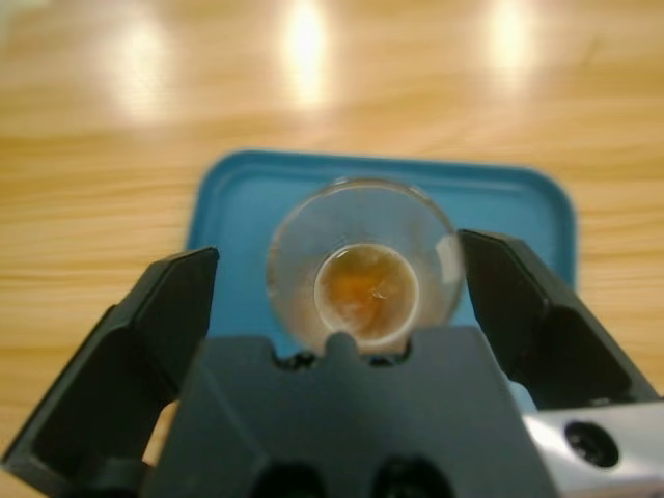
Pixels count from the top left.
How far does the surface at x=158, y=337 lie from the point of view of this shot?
78 millimetres.
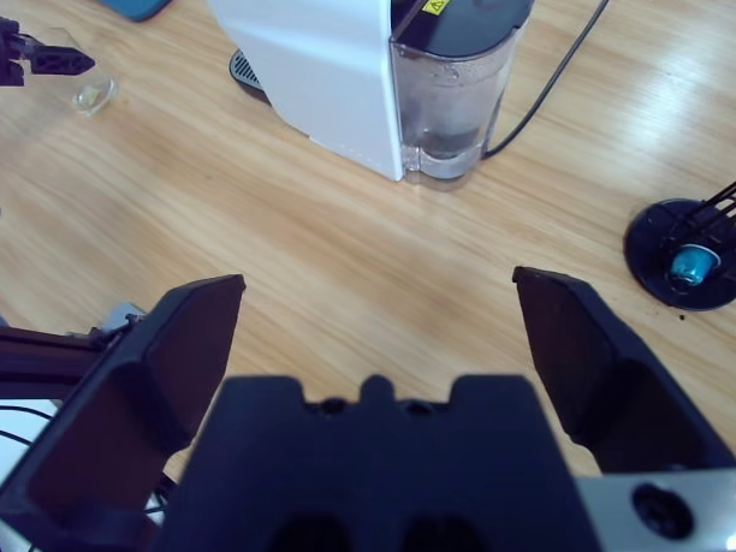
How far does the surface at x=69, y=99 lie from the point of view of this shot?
523 millimetres.
